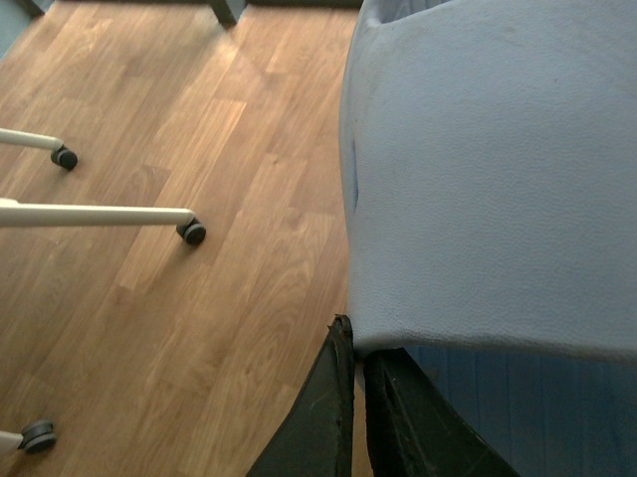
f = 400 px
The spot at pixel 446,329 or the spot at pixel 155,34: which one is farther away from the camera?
the spot at pixel 155,34
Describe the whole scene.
The view looks down on a brown wood-patterned floor, with light-coloured legs on dark wheels reaching in from the left. A large pale blue-grey object fills the upper right, with a darker blue surface beneath it. Black gripper fingers point up from the bottom edge.
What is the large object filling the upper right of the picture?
It is a smooth, pale blue-grey object that looks like fabric or padding.
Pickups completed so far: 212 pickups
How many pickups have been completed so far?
212 pickups
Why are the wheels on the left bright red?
They aren't red; they're dark grey or black.
